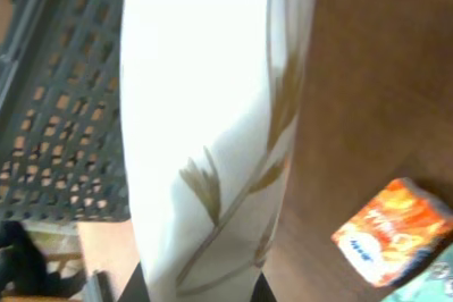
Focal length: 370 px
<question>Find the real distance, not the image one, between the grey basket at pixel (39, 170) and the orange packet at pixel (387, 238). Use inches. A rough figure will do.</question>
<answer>15 in.</answer>
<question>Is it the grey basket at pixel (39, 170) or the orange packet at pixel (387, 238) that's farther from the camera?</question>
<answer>The grey basket.</answer>
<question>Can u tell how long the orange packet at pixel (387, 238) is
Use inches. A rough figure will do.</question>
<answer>3 in.</answer>
